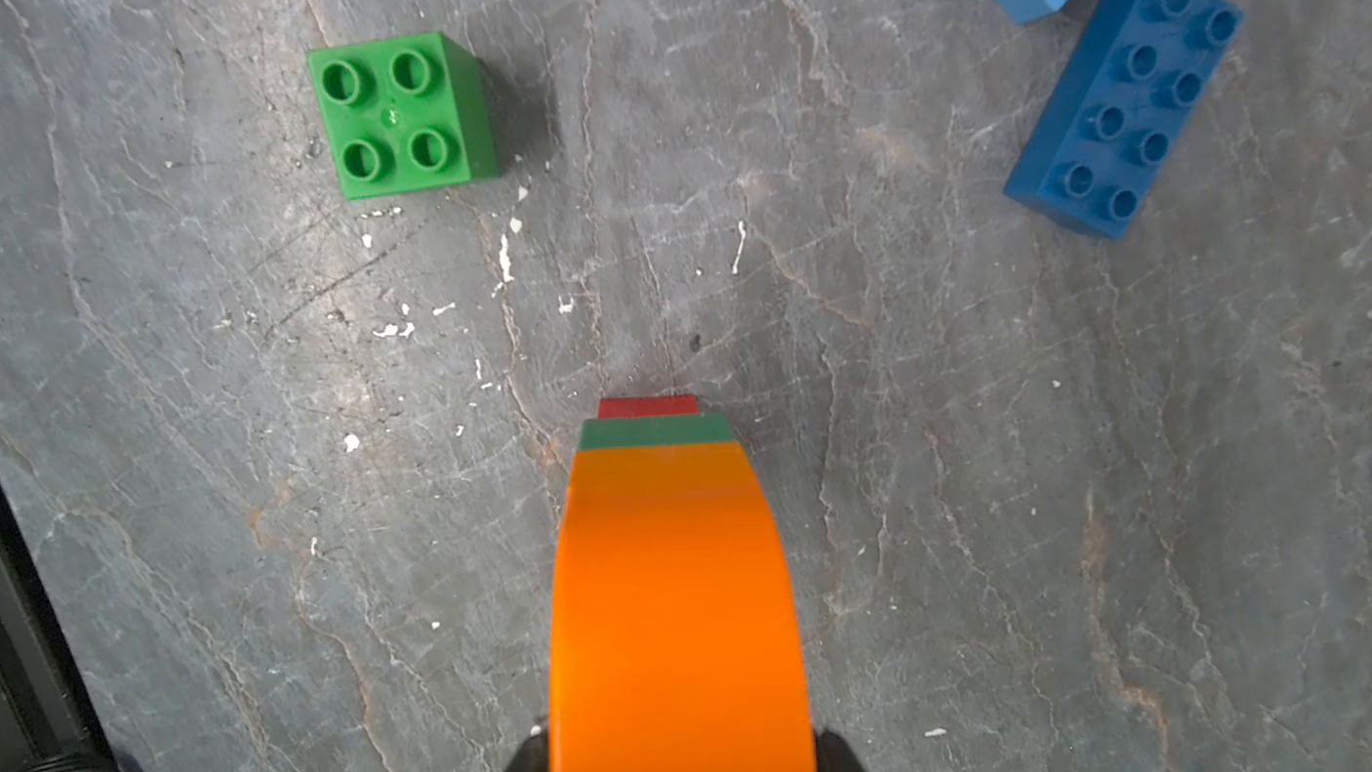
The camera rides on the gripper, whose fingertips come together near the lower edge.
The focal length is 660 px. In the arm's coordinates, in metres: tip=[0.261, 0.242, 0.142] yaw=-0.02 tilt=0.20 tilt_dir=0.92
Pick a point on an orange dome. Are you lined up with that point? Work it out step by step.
Orange dome: at (680, 622)
Going straight down, the gripper lands at: (688, 768)
Offset right in the picture ≈ -0.002 m
Offset up in the picture ≈ 0.026 m
Picture right, in the arm's axes = (cos(yaw), sin(yaw)) = (cos(-0.02), sin(-0.02)) = (1.000, -0.020)
Picture up, in the arm's axes = (-sin(yaw), cos(yaw)) = (0.020, 1.000)
Move = offset right * picture right + offset up * picture up = -0.002 * (1.000, -0.020) + 0.026 * (0.020, 1.000) = (-0.001, 0.026) m
Target = tip + move = (0.261, 0.242) + (-0.001, 0.026) = (0.260, 0.268) m
Length of the move = sqrt((-0.001)^2 + 0.026^2) = 0.026 m
Lined up (within 0.02 m)? 0.026 >= 0.02, so no
